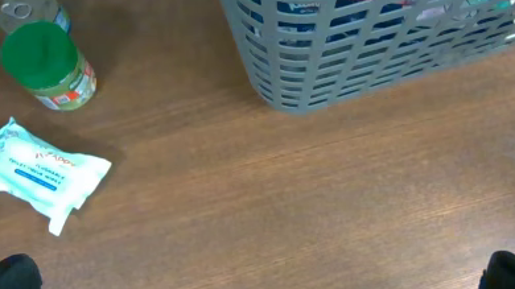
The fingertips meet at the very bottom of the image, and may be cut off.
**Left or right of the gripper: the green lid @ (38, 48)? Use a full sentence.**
Compared with the jaws, the green lid @ (38, 48) is off to the left.

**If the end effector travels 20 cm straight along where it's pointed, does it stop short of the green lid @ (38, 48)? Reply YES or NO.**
YES

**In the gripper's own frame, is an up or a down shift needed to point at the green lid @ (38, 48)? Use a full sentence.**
For pointing at the green lid @ (38, 48), the required vertical shift in gripper coordinates is down.

